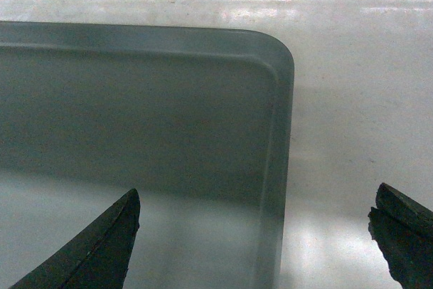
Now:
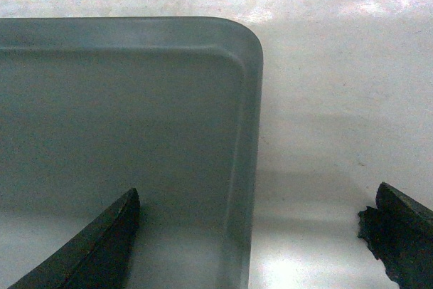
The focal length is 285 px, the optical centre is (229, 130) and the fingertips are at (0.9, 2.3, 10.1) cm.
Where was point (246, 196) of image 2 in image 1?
[278, 182]
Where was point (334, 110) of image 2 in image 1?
[351, 115]
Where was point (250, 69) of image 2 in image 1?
[282, 77]
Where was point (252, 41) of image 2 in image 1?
[285, 53]
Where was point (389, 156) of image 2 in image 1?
[396, 156]
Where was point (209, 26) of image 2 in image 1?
[247, 38]
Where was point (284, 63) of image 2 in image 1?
[310, 72]
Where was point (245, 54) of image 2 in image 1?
[278, 64]
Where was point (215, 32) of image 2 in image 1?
[252, 44]
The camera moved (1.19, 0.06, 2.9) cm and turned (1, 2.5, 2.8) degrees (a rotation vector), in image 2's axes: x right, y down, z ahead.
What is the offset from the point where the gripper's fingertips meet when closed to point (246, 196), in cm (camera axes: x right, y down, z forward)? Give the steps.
Match in image 1: (278, 182)
Lens distortion: small
With the camera's turn undone = (278, 182) rotated by (-1, -2.5, -2.8) degrees = (268, 185)
Parallax in x = 268 - 246 = 22 px
Pixels from centre = 268 - 229 = 39 px
Depth = (focal length * move right - pixels from centre * move ahead) / parallax = (285 * 1.19 - 39 * 2.9) / 22 = (339.15 - 113.1) / 22 = 226.05 / 22 = 10.3 cm
Right of the camera = (x - centre x) * depth / focal length = (246 - 229) * 10.3 / 285 = 0.6 cm
Down from the camera = (y - centre y) * depth / focal length = (196 - 130) * 10.3 / 285 = 2.4 cm
From the fingertips = (right, down, depth) - fingertips = (0.6, 2.4, 10.3) - (0.9, 2.3, 10.1) = (-0.3, 0.1, 0.2) cm
Would closing now pinch that exact spot? yes
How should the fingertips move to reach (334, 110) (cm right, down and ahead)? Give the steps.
Match in image 1: (351, 115)
Lens distortion: small
With the camera's turn undone = (351, 115) rotated by (-1, -2.5, -2.8) degrees = (336, 115)
Parallax in y = 115 - 110 = 5 px, too small to triangulate
Depth ≈ 13.4 cm
Right of the camera = (x - centre x) * depth / focal length = (334 - 229) * 13.4 / 285 = 4.9 cm
Down from the camera = (y - centre y) * depth / focal length = (110 - 130) * 13.4 / 285 = -0.9 cm
From the fingertips = (right, down, depth) - fingertips = (4.9, -0.9, 13.4) - (0.9, 2.3, 10.1) = (4.0, -3.2, 3.3) cm
Would closing now pinch that exact spot? no
